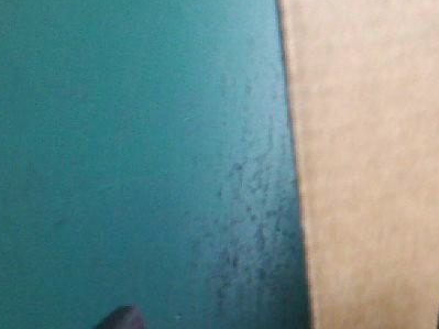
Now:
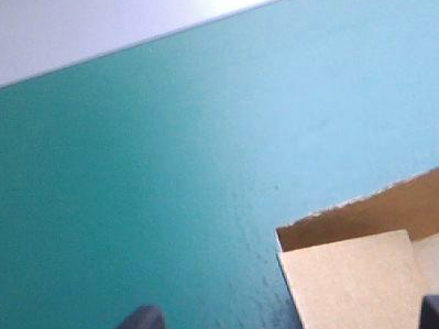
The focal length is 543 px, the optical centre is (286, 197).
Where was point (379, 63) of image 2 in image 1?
out of view
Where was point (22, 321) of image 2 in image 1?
[7, 4]
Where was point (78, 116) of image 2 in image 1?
out of view
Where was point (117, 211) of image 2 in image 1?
out of view
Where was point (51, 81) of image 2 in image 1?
out of view
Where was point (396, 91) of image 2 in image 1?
out of view
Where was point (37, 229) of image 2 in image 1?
out of view
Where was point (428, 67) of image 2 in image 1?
out of view
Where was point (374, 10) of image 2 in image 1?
out of view
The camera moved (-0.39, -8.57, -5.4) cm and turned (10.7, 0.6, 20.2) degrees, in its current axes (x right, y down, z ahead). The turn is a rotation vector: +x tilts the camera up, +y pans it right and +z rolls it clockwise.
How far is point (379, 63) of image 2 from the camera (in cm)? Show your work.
Match in image 1: out of view, so can't triangulate
Depth ≈ 47.8 cm
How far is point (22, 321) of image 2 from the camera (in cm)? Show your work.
Match in image 1: (7, 4)
Lens distortion: small
Corrected for the turn = (7, 4) rotated by (-10.7, -0.6, -20.2) degrees = (-23, 214)
Disparity in y = 214 − 321 = -107 px
Pixels from centre = 214 − 197 = 17 px
Depth = (focal length × move down − pixels from centre × move ahead) / disparity = (543 × (-8.57) − 17 × (-5.4)) / (-107) = (-4653.51 − (-91.8)) / (-107) = -4561.71 / (-107) = 42.6 cm
